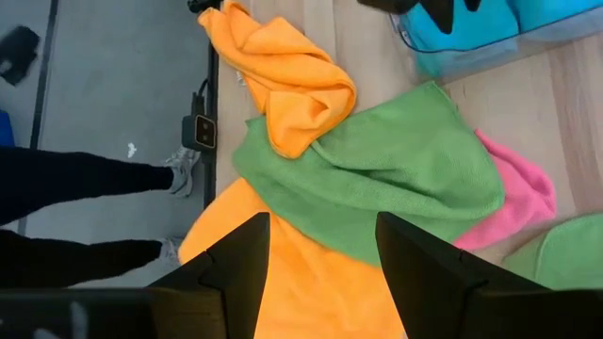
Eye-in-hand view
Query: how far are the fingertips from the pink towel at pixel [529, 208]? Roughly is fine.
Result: Looks like 30 cm.
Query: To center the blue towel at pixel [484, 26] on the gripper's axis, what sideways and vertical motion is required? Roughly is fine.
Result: Correction is 20 cm right and 9 cm up.
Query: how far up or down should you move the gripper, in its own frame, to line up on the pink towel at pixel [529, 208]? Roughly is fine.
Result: Go 9 cm down.
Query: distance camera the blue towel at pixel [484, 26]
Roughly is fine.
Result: 34 cm.
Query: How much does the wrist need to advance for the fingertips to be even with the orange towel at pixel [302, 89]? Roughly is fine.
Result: Roughly 35 cm ahead of the tips.
